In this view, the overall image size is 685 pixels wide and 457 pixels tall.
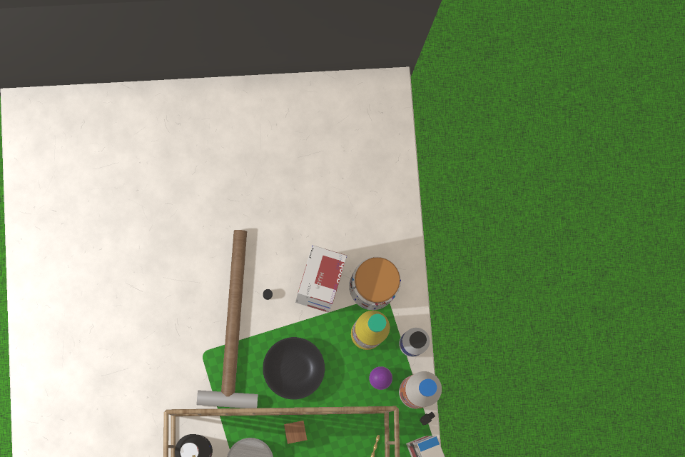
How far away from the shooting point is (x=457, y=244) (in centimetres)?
316.5

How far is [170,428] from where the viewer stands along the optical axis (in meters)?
2.426

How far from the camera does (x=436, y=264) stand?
124.17 inches

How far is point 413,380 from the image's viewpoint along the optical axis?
2.326m

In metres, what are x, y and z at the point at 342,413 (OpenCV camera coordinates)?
(0.001, 0.340, 2.446)

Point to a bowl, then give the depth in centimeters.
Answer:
(293, 368), 245.9 centimeters

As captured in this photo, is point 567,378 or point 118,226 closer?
point 118,226

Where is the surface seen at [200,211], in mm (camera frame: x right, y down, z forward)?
(-267, -32, 2500)

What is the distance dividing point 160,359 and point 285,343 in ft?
0.763

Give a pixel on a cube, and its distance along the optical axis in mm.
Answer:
(295,432), 2409 mm

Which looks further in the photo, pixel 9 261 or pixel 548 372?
pixel 548 372

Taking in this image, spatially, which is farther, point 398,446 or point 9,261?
point 9,261

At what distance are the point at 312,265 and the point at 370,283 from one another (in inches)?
4.68

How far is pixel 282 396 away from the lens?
242.3 cm

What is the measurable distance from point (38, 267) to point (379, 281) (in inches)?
25.02

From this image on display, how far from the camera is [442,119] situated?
126.43 inches

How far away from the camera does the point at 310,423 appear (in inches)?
96.39

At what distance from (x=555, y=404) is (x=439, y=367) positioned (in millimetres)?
285

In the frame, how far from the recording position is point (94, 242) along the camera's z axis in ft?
8.131
